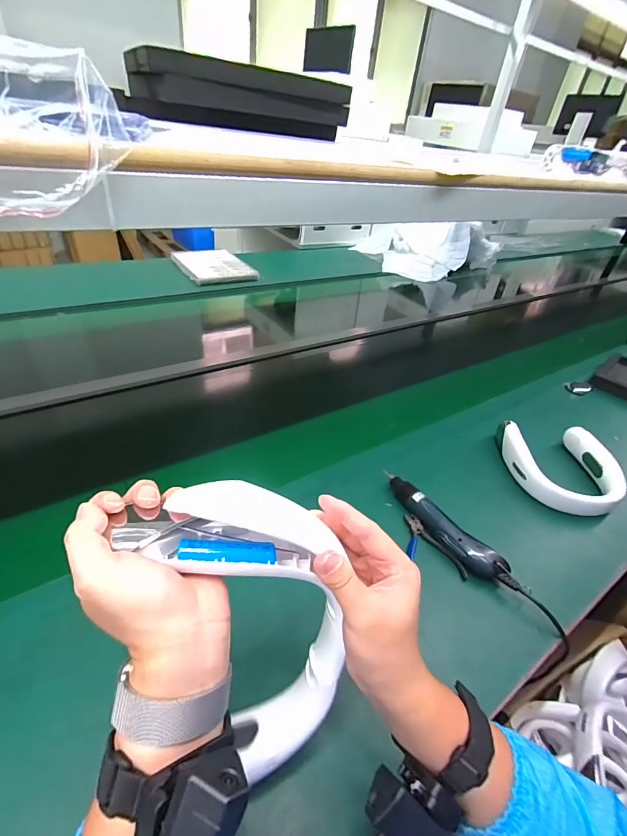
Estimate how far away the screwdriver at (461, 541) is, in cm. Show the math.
Opposite edges: (389, 485), (528, 597)
Real span across the line of sight ≈ 26.9 cm
Span in pixels = √((528 - 389)² + (597 - 485)²) = 179 px
Focal length ≈ 380 px
Depth = focal length · real span / span in pixels = 380 · 26.9 / 179 = 57.1 cm
